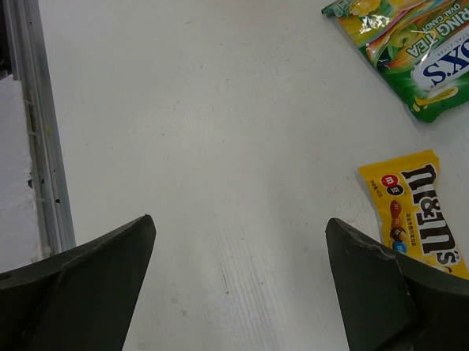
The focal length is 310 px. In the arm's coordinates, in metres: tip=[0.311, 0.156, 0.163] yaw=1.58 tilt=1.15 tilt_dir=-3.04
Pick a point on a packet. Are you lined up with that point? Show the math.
Packet: pixel (414, 229)
Where the gripper would land if lowered vertically: (279, 248)
Error right in the image ≈ 0.111 m
Error up in the image ≈ 0.011 m
Image right, in the arm's axes = (cos(yaw), sin(yaw)) = (cos(1.58), sin(1.58)) = (-0.009, 1.000)
Image up, in the arm's axes = (-sin(yaw), cos(yaw)) = (-1.000, -0.009)
Move = error right × image right + error up × image up = 0.111 × (-0.009, 1.000) + 0.011 × (-1.000, -0.009) = (-0.012, 0.111) m
New position = tip + move = (0.311, 0.156) + (-0.012, 0.111) = (0.299, 0.267) m
Distance to move = √((-0.012)² + 0.111²) = 0.112 m
Lined up (within 0.02 m)? 0.112 ≥ 0.02, so no
